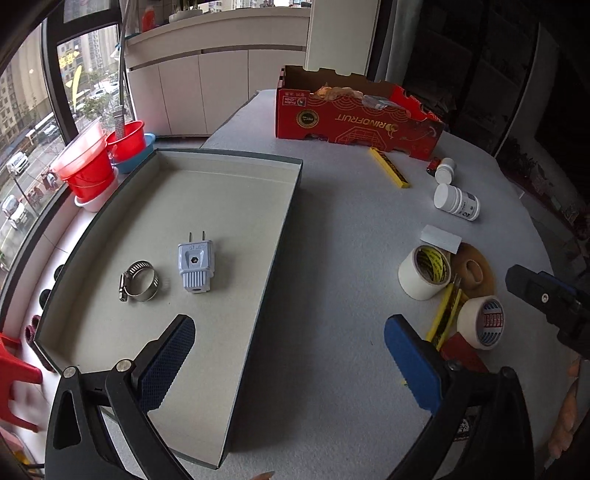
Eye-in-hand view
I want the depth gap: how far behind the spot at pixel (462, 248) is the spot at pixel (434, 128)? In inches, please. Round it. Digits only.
3
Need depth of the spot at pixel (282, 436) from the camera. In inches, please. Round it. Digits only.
5
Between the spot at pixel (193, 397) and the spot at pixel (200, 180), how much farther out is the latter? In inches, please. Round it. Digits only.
5
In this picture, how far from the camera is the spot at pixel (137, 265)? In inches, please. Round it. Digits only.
7
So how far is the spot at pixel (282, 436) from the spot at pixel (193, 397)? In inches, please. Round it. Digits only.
3
